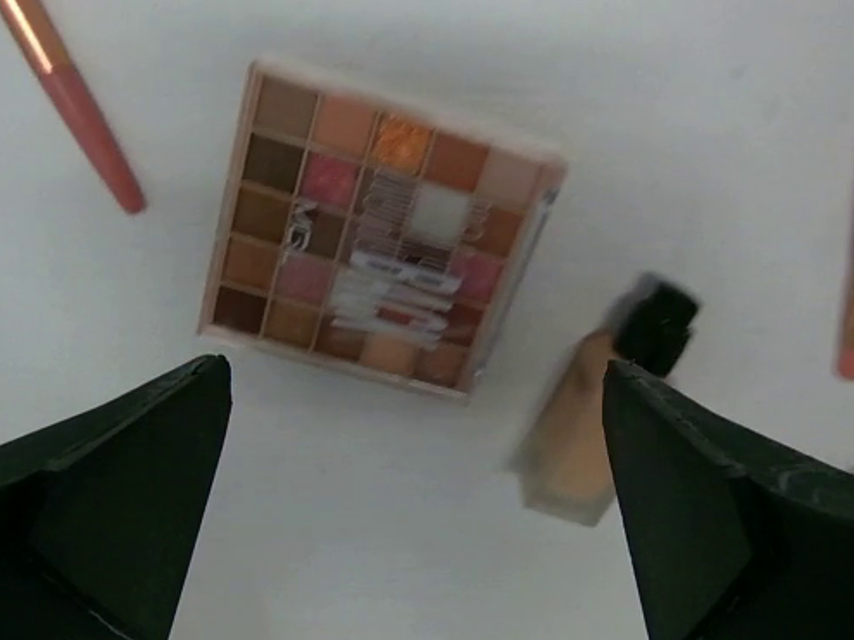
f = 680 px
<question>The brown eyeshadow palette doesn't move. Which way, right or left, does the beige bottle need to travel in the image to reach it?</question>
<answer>left</answer>
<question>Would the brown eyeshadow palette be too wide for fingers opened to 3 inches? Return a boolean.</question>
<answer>true</answer>
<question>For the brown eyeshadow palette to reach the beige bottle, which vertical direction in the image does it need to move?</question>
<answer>down</answer>
